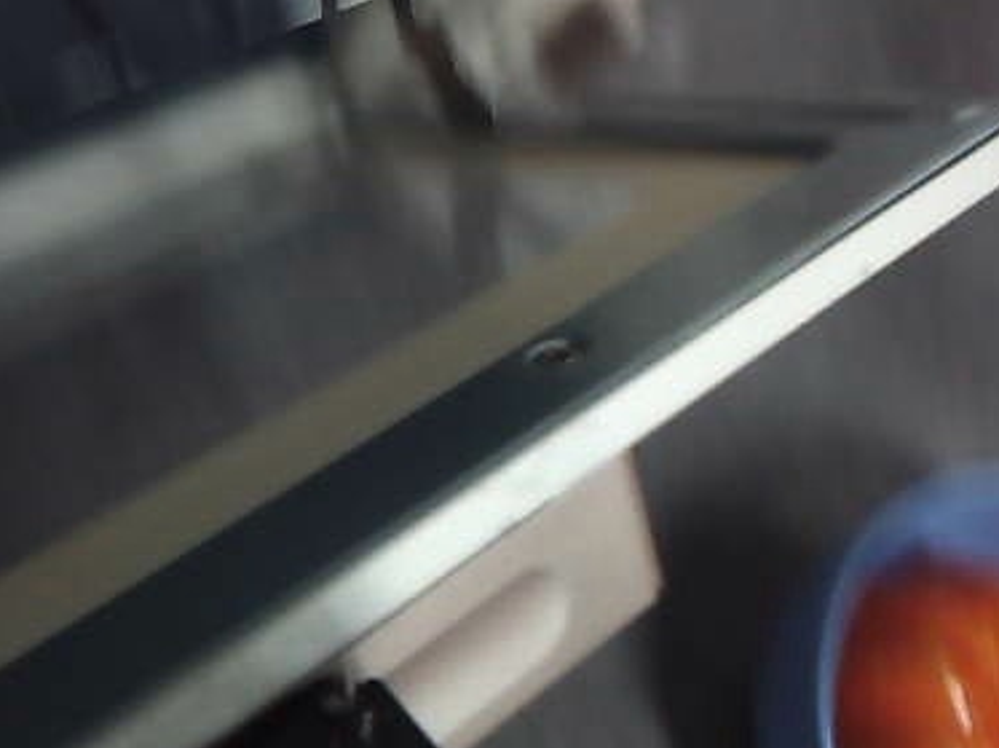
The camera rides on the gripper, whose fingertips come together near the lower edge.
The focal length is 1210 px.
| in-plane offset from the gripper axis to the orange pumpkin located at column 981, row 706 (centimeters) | 14 right; 9 down |
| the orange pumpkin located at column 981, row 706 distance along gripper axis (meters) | 0.14 |
